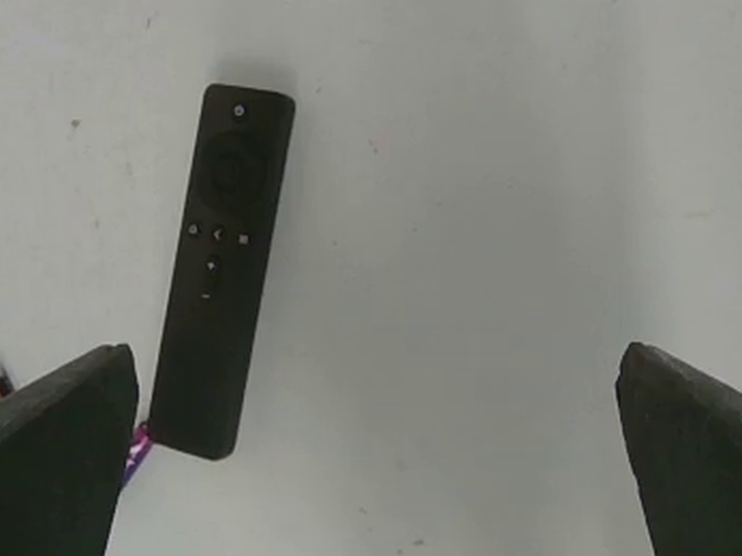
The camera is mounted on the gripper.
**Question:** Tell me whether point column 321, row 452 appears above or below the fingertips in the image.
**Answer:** Below.

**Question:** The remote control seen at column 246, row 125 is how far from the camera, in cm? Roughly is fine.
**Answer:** ~33 cm.

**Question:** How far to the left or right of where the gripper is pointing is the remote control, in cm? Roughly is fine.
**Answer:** 5 cm left.

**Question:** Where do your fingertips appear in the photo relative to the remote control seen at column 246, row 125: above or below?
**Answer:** Below.

